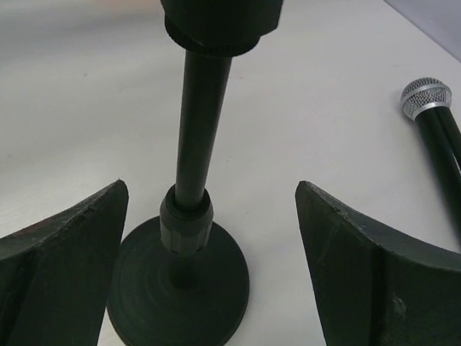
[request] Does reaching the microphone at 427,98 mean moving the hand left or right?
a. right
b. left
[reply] a
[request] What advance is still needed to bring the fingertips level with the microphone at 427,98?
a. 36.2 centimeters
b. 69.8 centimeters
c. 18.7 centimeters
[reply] c
